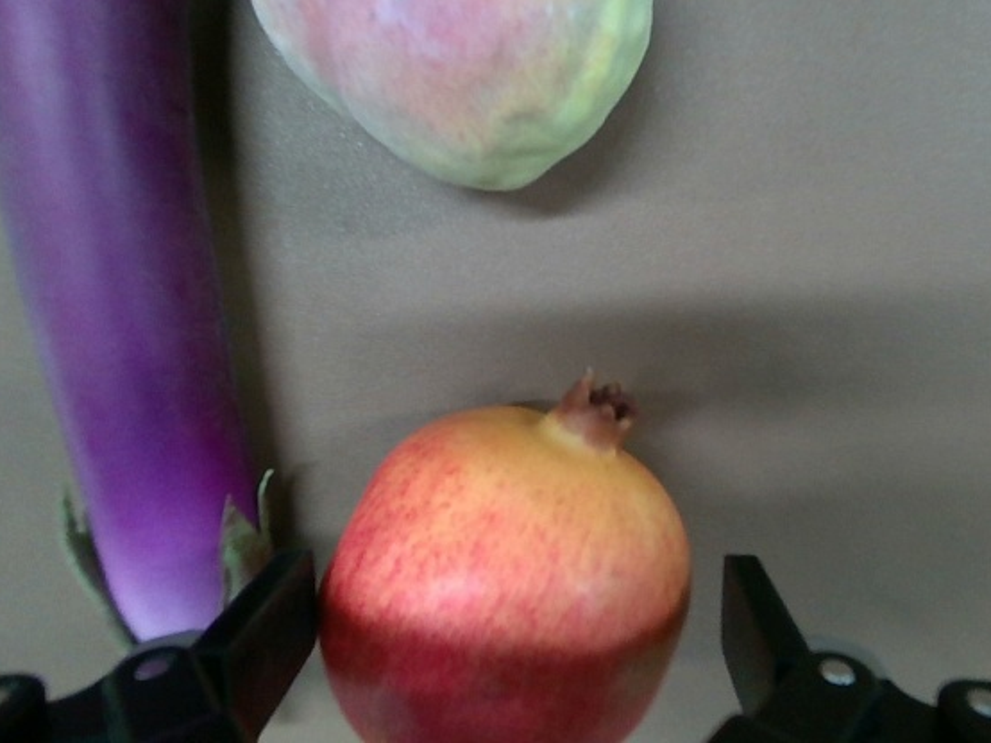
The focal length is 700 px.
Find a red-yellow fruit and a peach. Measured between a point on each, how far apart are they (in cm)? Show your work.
Red-yellow fruit: pixel (505, 573), depth ≈ 12.3 cm
Peach: pixel (451, 18), depth ≈ 11.3 cm
Gap across the image ≈ 9.5 cm
Depth gap = 12.3 - 11.3 = 1.0 cm
Straight-line distance = √(gap across the image² + depth gap²) = √(9.5² + 1.0²) = 9.6 cm
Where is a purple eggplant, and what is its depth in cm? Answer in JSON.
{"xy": [113, 278], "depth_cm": 14.4}
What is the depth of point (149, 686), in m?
0.101
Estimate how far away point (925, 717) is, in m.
0.100
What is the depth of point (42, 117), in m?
0.136
